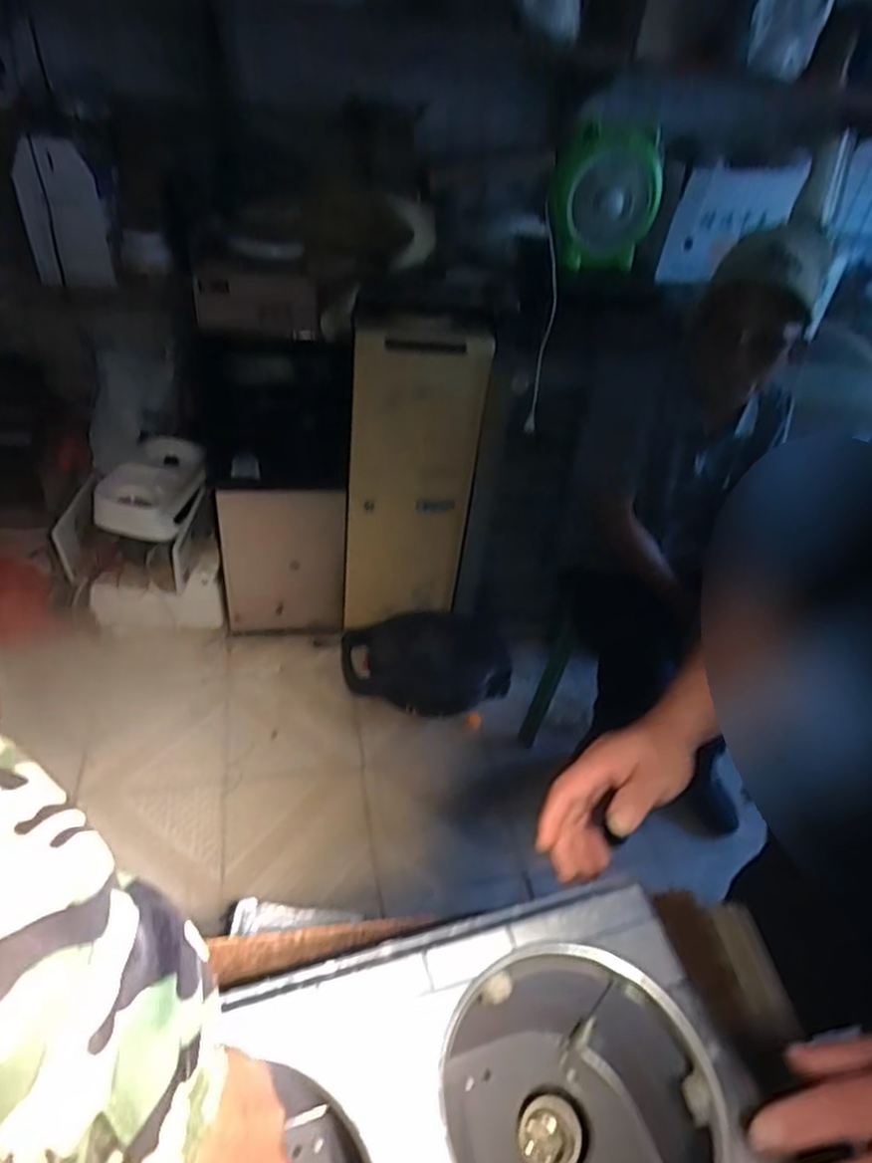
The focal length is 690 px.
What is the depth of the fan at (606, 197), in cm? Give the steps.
Opposite edges: (606, 123), (606, 270)
True size ≈ 27.0 cm
Size in the image = 270 - 123 = 147 px
Distance from the camera = focal length × true size / size in the image = 690 × 27.0 / 147 = 126.7 cm
